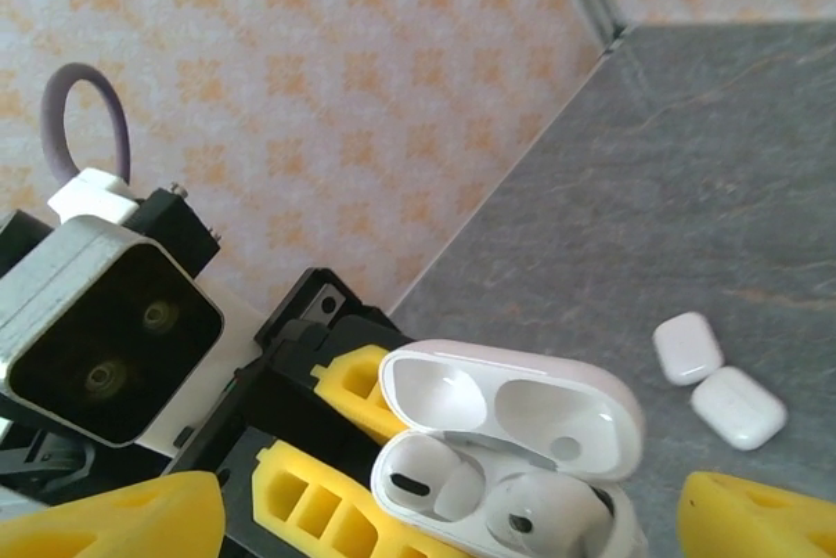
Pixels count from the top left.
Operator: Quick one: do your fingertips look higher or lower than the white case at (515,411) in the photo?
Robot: The fingertips are lower in the photo.
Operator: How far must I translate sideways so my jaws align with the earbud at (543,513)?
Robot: The lateral offset of the earbud at (543,513) from the gripper fingertips is 1.7 centimeters right.
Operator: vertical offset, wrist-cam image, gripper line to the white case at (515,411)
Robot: The TCP, moving up or down in the tool frame to center on the white case at (515,411), needs to go 0.4 centimeters up.
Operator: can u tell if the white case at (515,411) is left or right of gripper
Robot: Compared with the jaws, the white case at (515,411) is off to the right.
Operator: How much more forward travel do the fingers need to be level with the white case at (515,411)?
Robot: For the fingertips to be even with the white case at (515,411), the arm must advance 1.9 centimeters.
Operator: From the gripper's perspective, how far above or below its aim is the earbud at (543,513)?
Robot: Measured in the wrist cam image, the earbud at (543,513)'s vertical distance from the end effector's aim line is 0.6 centimeters down.
